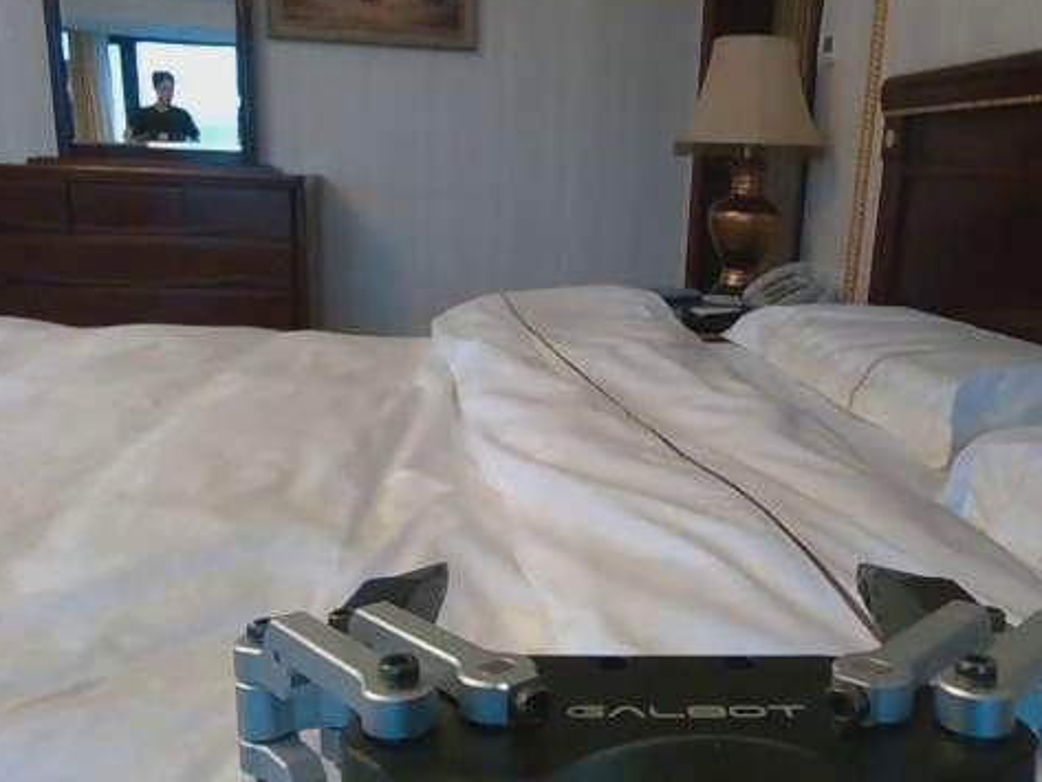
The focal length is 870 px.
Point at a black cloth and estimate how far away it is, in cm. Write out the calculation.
Location: (150, 124)
Edge pixels: (131, 123), (192, 123)
Size in pixels = 192 - 131 = 61 px
Actual size ≈ 22.4 cm
Depth = focal length × actual size / size in pixels = 870 × 22.4 / 61 = 319.5 cm
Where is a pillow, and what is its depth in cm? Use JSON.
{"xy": [939, 382], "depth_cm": 127.2}
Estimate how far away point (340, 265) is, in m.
3.56
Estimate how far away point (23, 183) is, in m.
2.82
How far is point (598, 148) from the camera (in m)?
3.66
